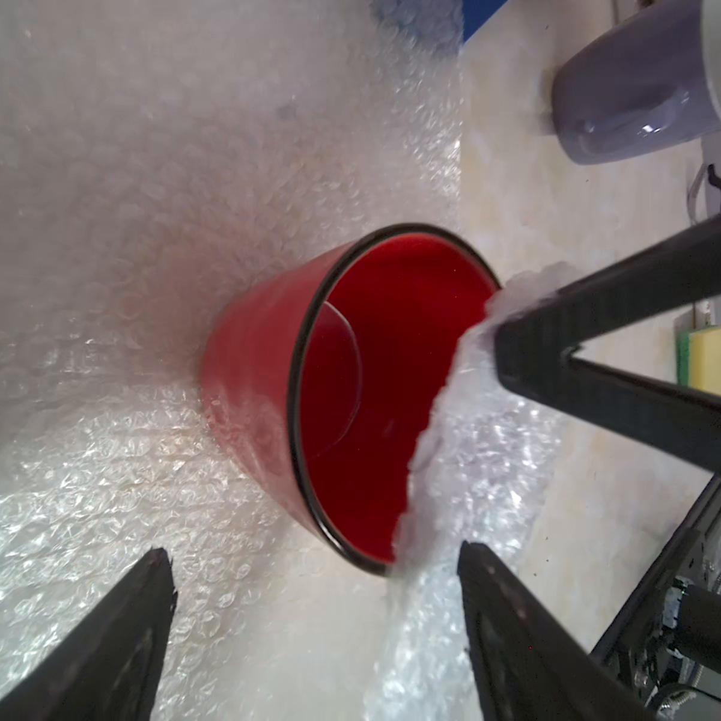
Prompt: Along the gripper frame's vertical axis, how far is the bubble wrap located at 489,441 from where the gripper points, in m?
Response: Up: 0.022m

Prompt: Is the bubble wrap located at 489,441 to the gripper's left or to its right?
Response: Right

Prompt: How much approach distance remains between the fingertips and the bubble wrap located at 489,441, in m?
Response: 0.020m

